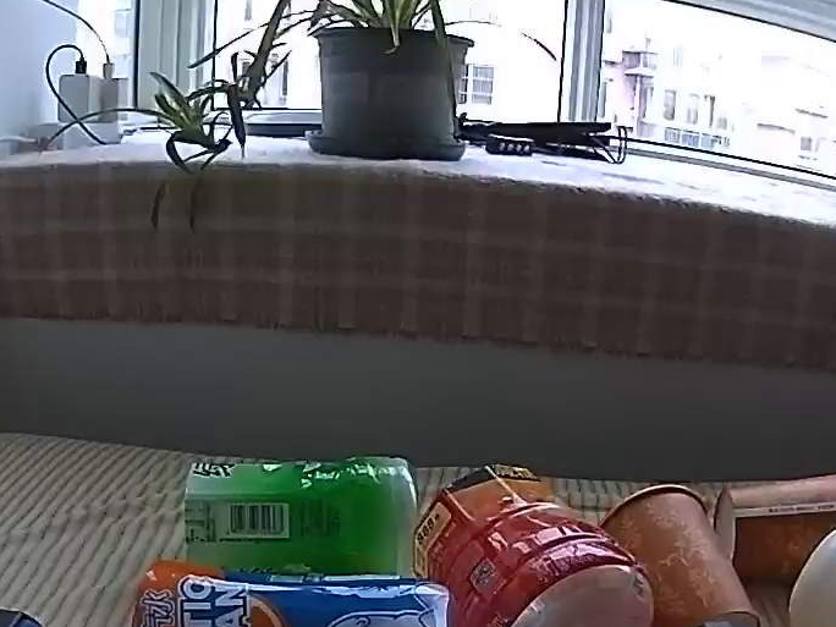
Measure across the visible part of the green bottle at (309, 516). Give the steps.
Real size ≈ 11.3 cm
Endpoints: (185, 516), (414, 516)
Size in pixels = 414 − 185 = 229 px
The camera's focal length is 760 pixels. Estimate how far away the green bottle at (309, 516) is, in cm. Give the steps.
Depth = focal length × real size ÷ size in pixels = 760 × 11.3 ÷ 229 = 37.5 cm
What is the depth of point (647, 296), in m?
0.560
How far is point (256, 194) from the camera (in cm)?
55.0
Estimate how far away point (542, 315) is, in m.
0.572
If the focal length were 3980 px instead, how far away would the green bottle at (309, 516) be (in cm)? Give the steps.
Depth = focal length × real size ÷ size in pixels = 3980 × 11.3 ÷ 229 = 196.4 cm
